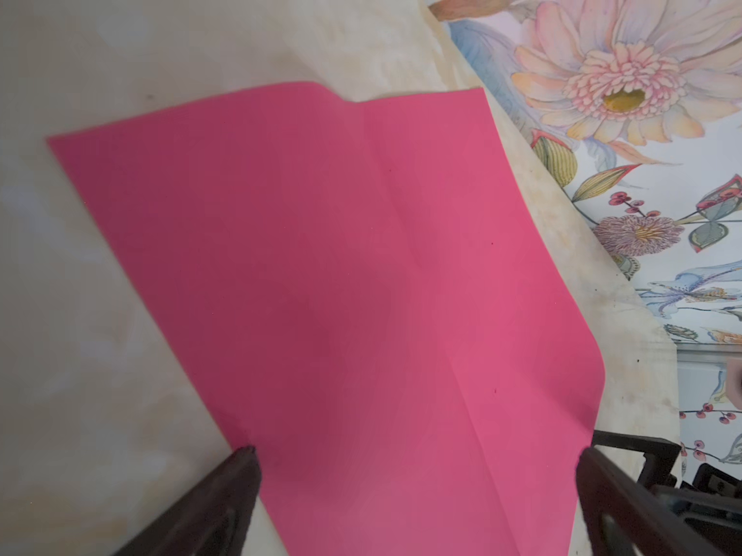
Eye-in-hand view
Q1. Would moving the gripper 2 cm in its pointing direction leave it still before the pink sheet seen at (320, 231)?
A1. yes

Q2. To get my fingers lined up with the pink sheet, which way and how far do I move sideways (centimeters)? No need to be exact.
A2. left by 4 cm

